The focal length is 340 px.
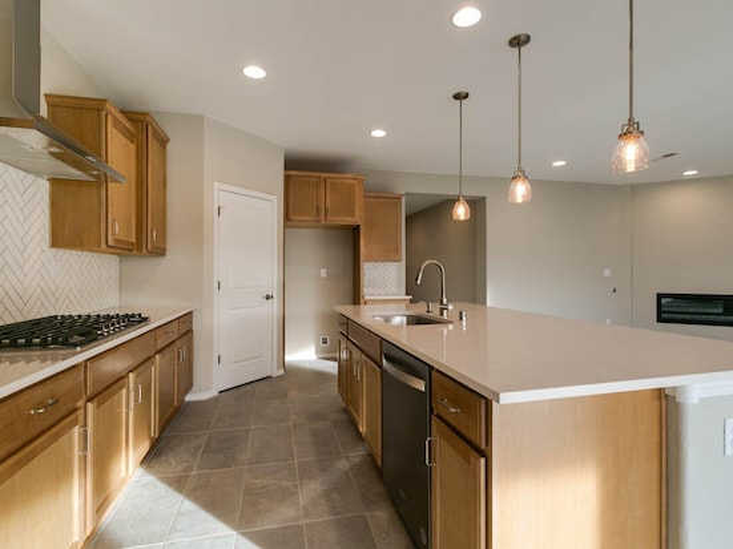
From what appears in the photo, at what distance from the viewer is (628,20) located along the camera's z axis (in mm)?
2032

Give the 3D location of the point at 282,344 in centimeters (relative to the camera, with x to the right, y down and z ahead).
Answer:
(-101, 85, 408)

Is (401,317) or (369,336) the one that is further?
(401,317)

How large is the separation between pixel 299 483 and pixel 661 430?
5.60 ft

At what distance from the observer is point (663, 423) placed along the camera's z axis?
109 centimetres

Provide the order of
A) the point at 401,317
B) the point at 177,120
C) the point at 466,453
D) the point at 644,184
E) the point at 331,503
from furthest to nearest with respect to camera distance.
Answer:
the point at 644,184
the point at 177,120
the point at 401,317
the point at 331,503
the point at 466,453

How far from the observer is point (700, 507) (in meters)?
1.07

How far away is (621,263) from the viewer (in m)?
5.94

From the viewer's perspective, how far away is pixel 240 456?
7.24 feet

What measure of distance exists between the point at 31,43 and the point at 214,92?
4.54 feet

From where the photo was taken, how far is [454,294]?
6560 millimetres

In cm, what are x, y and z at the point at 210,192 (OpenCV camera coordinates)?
(-153, -80, 332)

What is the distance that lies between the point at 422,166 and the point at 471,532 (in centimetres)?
464

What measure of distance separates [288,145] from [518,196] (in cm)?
279

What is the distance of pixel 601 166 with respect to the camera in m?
4.98

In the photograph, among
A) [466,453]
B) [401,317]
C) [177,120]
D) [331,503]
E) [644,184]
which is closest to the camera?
[466,453]

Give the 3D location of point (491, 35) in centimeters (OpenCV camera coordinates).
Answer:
(78, -150, 216)

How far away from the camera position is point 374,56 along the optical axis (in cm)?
237

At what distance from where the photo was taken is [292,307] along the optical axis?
15.7 feet

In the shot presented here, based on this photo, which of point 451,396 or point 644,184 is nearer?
point 451,396

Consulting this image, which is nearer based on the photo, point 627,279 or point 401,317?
point 401,317

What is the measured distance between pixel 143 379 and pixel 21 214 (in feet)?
3.79

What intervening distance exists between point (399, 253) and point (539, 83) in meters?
2.64
